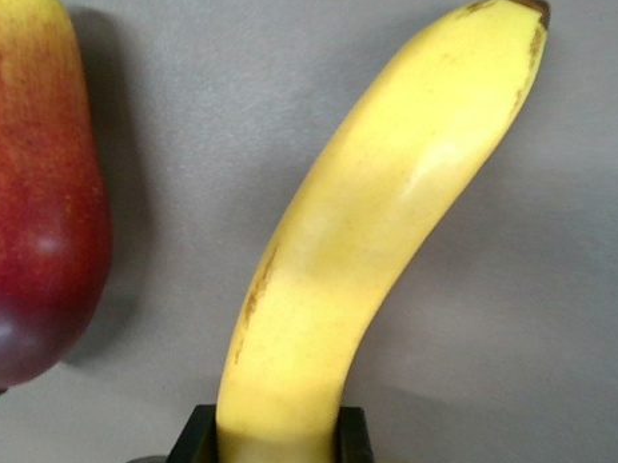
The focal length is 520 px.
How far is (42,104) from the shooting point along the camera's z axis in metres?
0.138

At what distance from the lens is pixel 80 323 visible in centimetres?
15.6

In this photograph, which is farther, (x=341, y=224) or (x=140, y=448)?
(x=140, y=448)

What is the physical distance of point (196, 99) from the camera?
0.562 feet

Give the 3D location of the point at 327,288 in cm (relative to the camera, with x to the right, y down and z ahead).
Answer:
(0.5, 1.4, 12.7)

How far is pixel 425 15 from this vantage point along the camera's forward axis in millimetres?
158

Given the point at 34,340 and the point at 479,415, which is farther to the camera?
the point at 479,415

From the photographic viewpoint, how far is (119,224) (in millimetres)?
181

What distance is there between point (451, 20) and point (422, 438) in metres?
0.133

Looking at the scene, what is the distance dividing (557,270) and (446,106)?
0.076 metres

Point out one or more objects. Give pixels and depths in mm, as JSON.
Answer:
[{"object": "banana", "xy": [346, 266], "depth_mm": 126}]

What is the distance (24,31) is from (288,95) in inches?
2.95

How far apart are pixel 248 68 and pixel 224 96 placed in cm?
1.2

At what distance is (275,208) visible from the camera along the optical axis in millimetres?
172

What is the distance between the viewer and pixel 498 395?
0.171 m

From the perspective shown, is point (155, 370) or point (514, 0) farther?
point (155, 370)

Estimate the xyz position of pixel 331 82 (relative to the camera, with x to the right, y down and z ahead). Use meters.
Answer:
(0.007, -0.047, 0.165)

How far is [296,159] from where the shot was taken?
16.9 cm
